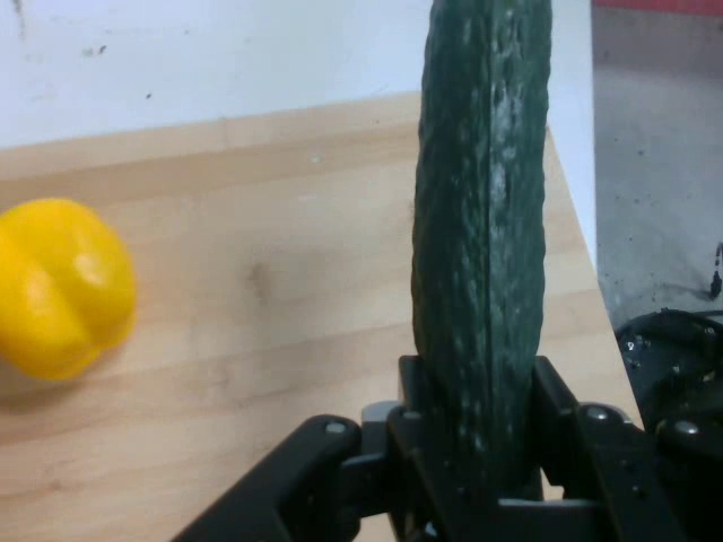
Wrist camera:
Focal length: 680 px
Tell me the distance between the long dark green cucumber seen at (x=484, y=227) and the wooden cutting board seen at (x=282, y=305). Report lengths in millimeters.
~229mm
Distance of pixel (x=35, y=44) relative to the yellow bell pepper seen at (x=59, y=289) in millimeters?
~194mm
Work out whether the yellow bell pepper seen at (x=59, y=289) or the wooden cutting board seen at (x=282, y=305) is the more distant one.
the wooden cutting board
